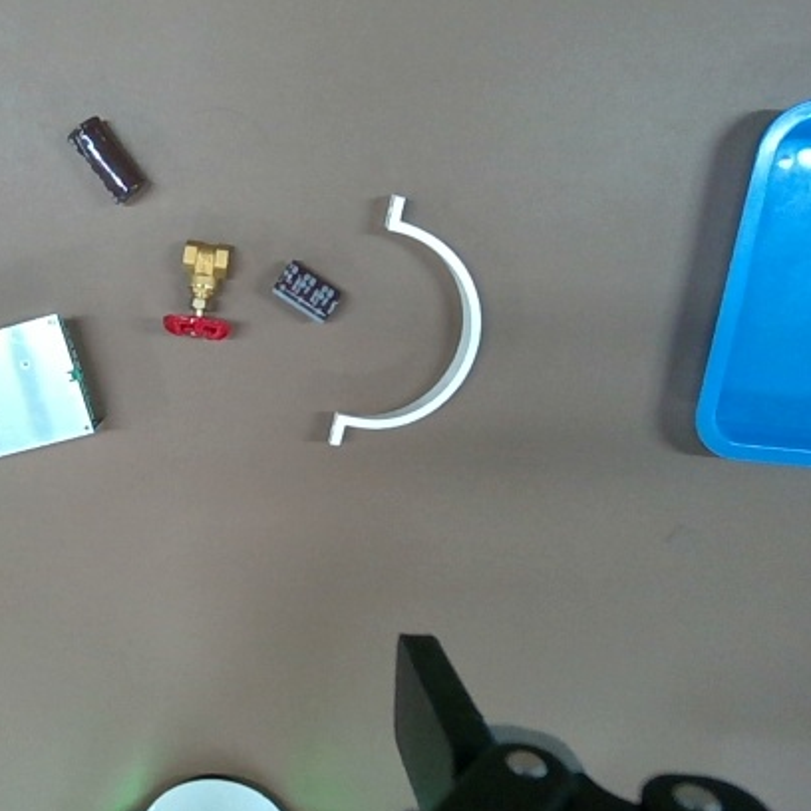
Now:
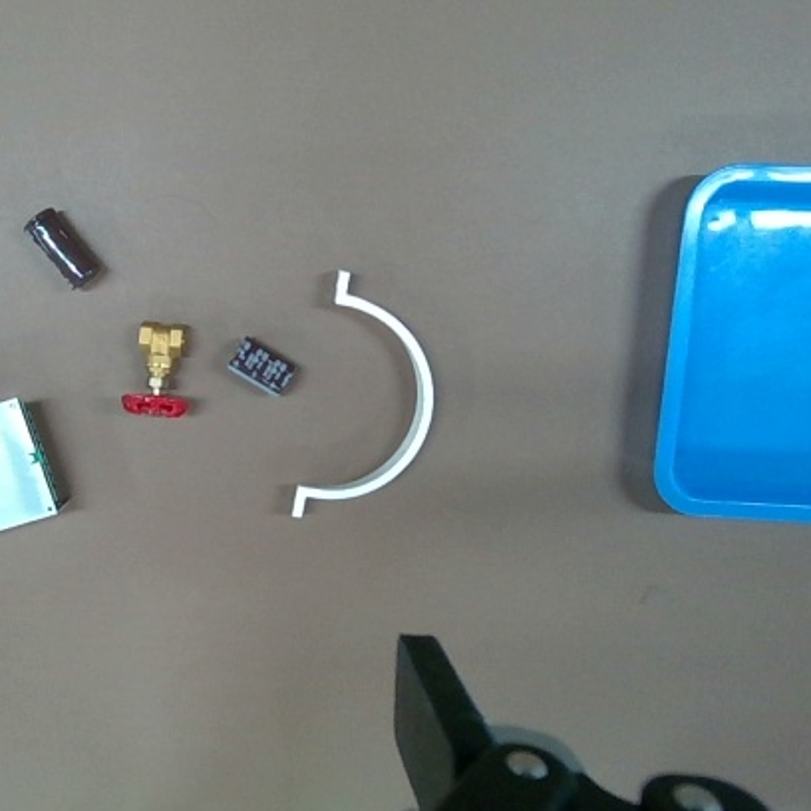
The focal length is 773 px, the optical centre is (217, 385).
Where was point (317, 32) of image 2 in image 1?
out of view
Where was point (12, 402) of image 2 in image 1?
[51, 318]
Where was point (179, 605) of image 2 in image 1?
[211, 526]
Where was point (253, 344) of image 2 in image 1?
[300, 268]
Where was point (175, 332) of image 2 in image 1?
[221, 253]
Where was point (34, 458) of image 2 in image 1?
[72, 376]
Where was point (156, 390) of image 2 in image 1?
[198, 312]
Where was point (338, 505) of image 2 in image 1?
[377, 435]
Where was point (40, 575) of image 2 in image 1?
[73, 492]
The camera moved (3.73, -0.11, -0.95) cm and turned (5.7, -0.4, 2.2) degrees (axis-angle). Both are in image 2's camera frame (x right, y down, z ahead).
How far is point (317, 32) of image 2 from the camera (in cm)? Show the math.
Match in image 1: out of view, so can't triangulate
Depth by eye: about 58.7 cm
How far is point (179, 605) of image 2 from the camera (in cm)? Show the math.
Match in image 1: (211, 526)
Lens distortion: small
With the camera's turn undone = (211, 526) rotated by (-5.7, 0.4, -2.2) degrees = (223, 607)
Parallax in x = 223 - 179 = 44 px
Pixels from centre = 223 - 217 = 6 px
Depth = (focal length * move right - pixels from centre * move ahead) / parallax = (773 * 3.73 - 6 * (-0.95)) / 44 = (2883.29 - (-5.7)) / 44 = 2888.99 / 44 = 65.7 cm
